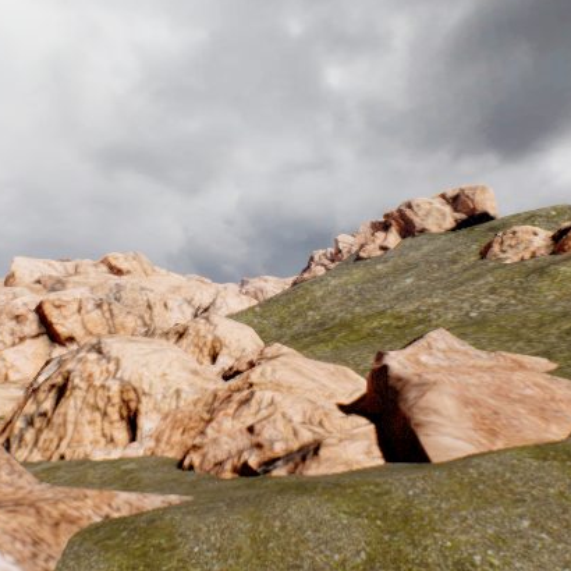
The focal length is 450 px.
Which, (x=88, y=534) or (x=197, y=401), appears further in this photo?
(x=197, y=401)

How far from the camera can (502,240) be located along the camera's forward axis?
8417 centimetres

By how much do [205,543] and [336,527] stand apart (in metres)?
1.70

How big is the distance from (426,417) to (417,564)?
608 centimetres

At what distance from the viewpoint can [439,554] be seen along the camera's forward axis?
555 cm

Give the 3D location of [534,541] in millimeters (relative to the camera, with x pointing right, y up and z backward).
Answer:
(2691, -2807, -5724)

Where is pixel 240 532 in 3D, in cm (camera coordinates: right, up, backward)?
(-66, -323, -622)

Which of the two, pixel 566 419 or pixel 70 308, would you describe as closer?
pixel 566 419

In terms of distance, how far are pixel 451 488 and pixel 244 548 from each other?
3.09m

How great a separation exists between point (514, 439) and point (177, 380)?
1602 centimetres

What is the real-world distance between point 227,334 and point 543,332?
22.4 m

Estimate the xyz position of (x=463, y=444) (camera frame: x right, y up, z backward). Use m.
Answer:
(3.35, -3.06, -9.64)

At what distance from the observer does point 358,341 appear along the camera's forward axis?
49020 mm

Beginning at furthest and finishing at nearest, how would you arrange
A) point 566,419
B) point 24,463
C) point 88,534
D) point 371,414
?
point 24,463 → point 371,414 → point 566,419 → point 88,534

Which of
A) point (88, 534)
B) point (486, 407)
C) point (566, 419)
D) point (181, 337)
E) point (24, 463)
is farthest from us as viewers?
point (181, 337)

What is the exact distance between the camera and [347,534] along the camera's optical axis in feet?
19.9

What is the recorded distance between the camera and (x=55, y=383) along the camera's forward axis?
23.1 m

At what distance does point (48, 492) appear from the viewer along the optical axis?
322 inches

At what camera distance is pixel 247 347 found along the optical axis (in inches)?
1450

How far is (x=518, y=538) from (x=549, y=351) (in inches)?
930

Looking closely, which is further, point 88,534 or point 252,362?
point 252,362

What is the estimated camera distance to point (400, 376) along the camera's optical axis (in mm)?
14551

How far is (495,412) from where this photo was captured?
1099 cm
